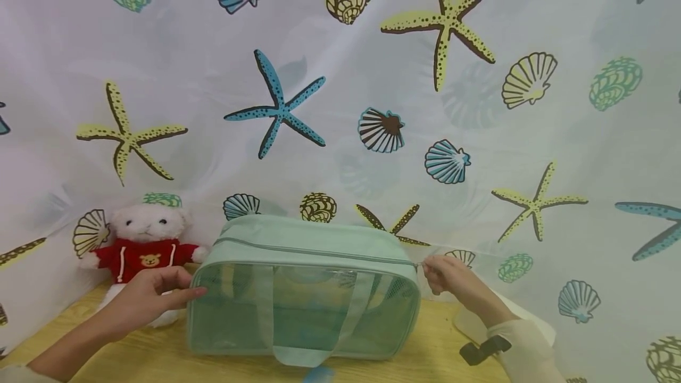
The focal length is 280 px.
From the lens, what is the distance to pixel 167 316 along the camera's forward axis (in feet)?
1.67

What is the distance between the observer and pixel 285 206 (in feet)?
2.07

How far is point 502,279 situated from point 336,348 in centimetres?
46.9

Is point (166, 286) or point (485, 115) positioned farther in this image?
point (485, 115)

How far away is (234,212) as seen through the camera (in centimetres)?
65.1

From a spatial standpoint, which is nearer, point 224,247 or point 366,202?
point 224,247

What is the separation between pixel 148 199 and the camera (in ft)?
2.02

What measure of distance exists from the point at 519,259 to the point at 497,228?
0.12 metres

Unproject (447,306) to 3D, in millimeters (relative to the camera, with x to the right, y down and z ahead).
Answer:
(236, 348, 758)

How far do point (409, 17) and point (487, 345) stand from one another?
1.868 feet

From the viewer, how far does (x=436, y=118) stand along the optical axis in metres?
0.53

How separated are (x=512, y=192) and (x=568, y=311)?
0.31 metres

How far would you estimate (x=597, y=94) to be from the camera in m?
0.52

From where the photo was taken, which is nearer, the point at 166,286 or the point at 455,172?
the point at 166,286

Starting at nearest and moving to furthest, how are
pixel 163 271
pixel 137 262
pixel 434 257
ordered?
1. pixel 163 271
2. pixel 434 257
3. pixel 137 262

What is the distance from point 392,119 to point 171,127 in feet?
1.36

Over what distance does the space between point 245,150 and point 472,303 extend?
1.698 ft

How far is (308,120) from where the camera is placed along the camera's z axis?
530 mm

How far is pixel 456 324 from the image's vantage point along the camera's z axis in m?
0.69

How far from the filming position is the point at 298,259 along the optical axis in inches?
16.25

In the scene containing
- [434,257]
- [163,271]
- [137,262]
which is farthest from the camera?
[137,262]

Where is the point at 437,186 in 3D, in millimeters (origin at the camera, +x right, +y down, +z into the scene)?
(165, -7, 599)

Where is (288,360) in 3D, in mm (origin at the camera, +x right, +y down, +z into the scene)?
(-117, 309, 460)
